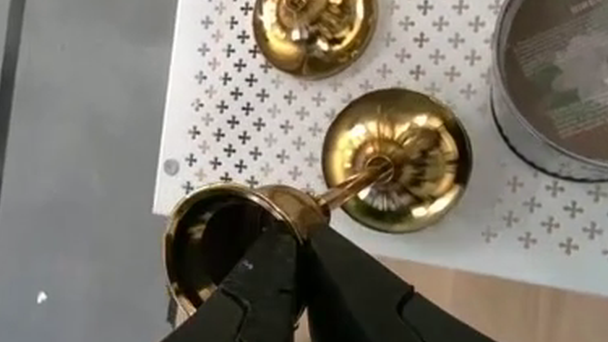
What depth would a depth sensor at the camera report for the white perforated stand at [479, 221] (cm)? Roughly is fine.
25 centimeters.

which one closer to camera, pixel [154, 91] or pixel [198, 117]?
Pixel [198, 117].

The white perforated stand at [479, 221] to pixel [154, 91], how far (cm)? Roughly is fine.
139 centimeters.

